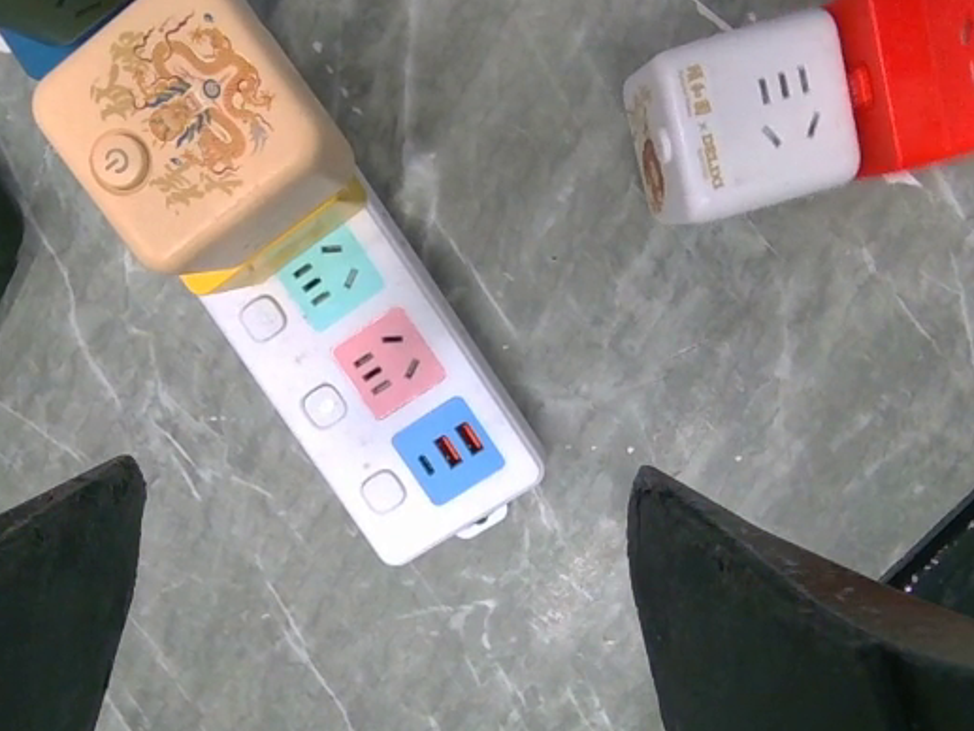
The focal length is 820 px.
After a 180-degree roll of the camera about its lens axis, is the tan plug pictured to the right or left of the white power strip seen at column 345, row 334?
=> Right.
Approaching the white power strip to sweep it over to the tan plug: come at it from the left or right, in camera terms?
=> Right.
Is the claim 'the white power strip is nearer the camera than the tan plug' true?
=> No.
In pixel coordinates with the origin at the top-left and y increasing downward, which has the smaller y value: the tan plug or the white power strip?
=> The tan plug.
